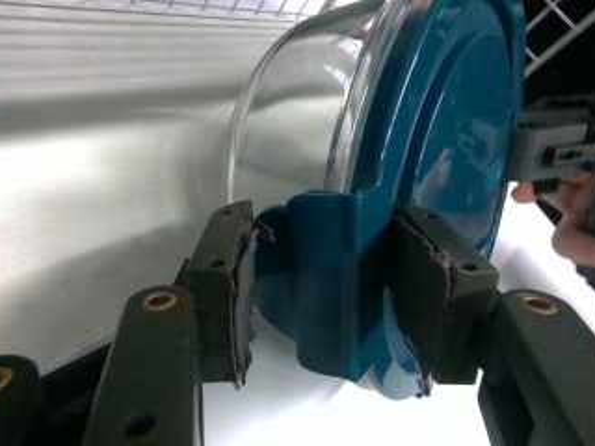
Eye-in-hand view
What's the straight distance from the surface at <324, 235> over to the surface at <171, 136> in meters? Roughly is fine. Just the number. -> 0.12
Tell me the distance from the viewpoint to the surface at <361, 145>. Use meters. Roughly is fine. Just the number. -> 0.10
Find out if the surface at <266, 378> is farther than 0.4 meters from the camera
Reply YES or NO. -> NO
